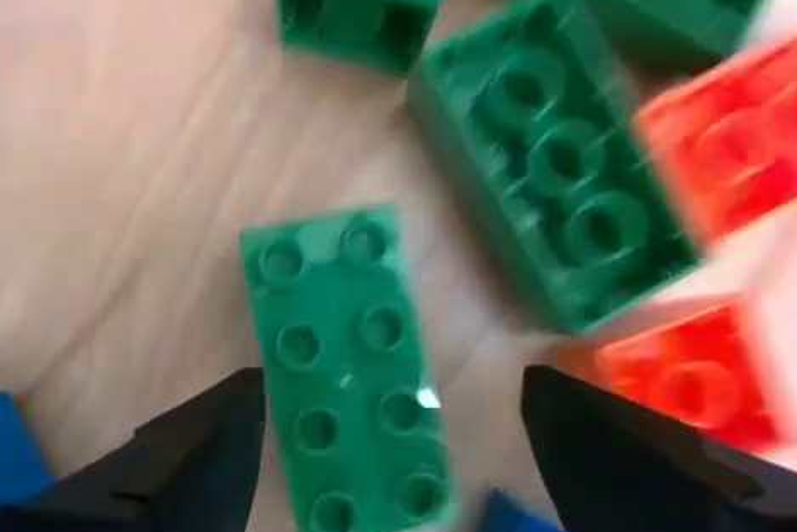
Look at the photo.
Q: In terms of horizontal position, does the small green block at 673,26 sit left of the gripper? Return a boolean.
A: false
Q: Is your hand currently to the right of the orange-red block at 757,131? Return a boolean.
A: false
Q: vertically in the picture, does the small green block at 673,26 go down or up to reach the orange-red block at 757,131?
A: down
